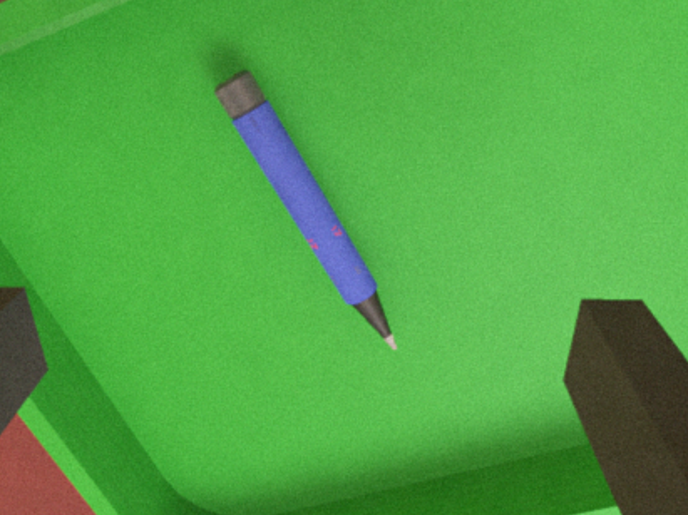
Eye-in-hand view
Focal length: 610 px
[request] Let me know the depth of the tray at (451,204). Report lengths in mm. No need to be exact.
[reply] Maybe 165 millimetres.
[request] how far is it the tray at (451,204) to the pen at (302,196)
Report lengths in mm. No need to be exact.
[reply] Approximately 41 millimetres.
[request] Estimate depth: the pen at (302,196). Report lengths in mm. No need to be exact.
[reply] Its depth is about 156 millimetres.
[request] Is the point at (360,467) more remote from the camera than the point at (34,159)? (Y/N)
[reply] Y.
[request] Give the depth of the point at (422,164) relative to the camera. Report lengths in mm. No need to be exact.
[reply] The point at (422,164) sits about 161 millimetres away.
